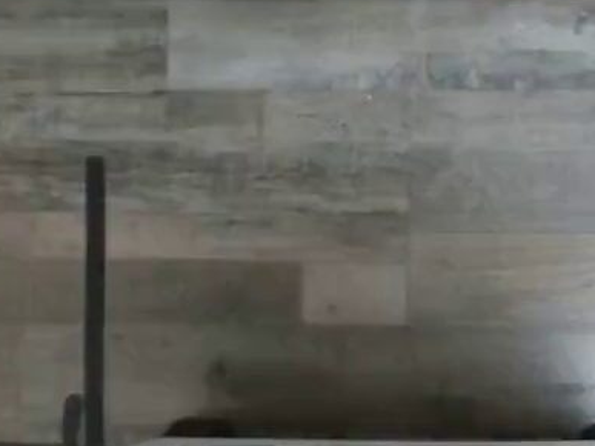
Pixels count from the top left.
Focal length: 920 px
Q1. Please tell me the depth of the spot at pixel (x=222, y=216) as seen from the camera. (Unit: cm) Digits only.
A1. 93.7

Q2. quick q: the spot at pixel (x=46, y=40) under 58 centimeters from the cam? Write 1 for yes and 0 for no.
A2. 0

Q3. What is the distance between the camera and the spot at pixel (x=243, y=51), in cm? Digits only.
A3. 94.0

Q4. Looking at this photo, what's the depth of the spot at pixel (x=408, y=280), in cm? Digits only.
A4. 92.2

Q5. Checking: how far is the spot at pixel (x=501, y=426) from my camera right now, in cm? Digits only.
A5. 91.4

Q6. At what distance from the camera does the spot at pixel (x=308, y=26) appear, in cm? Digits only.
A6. 93.6

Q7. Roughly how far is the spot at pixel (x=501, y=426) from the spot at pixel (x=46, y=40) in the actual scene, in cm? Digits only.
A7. 59.9

